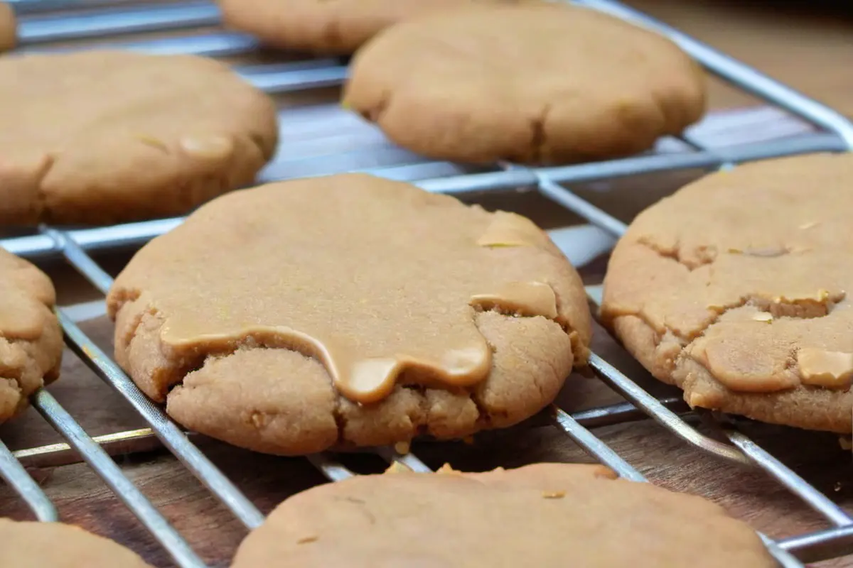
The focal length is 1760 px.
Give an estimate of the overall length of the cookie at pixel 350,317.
Looks like 7.4 cm.
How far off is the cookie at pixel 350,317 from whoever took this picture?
That's 27.1 cm.
